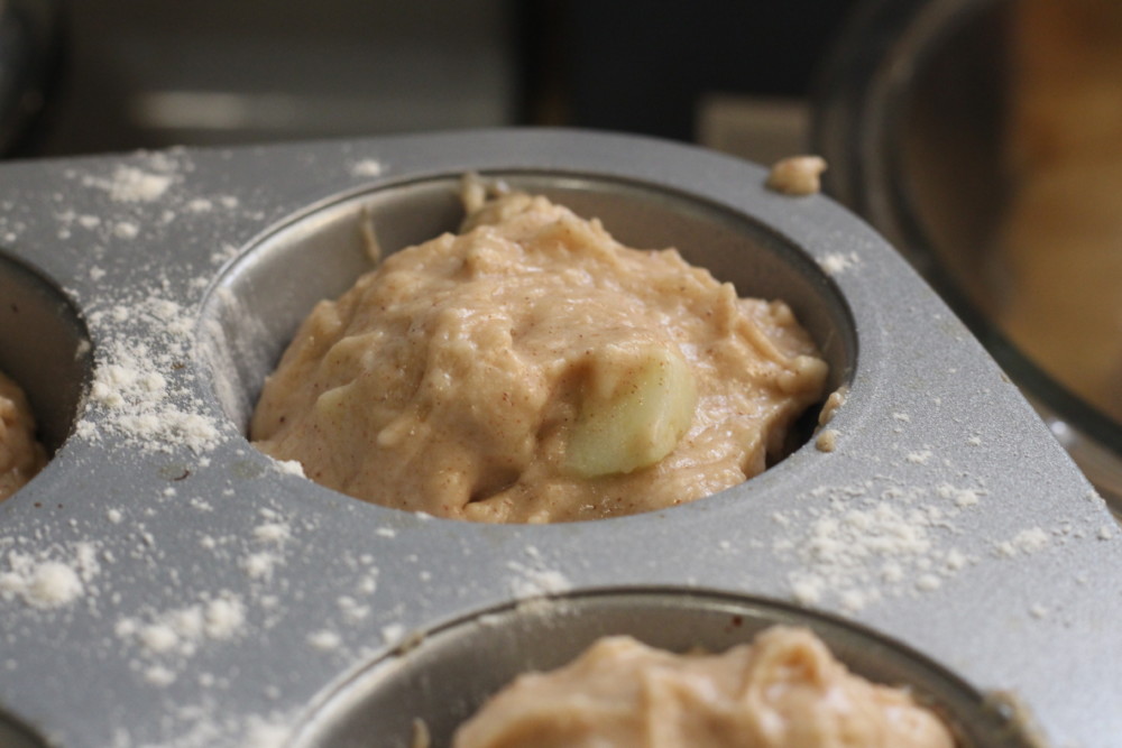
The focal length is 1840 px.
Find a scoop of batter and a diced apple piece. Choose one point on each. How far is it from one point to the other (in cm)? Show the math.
Scoop of batter: pixel (537, 377), depth ≈ 18.9 cm
Diced apple piece: pixel (631, 409), depth ≈ 18.9 cm
Offset in the image plane ≈ 1.0 cm
Depth offset = 18.9 - 18.9 = 0.0 cm
Distance = sqrt(offset in the image plane^2 + depth offset^2) = sqrt(1.0^2 + 0.0^2) = 1.0 cm
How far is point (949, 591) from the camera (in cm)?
17.0
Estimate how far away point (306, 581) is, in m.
0.17
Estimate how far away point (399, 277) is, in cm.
20.8
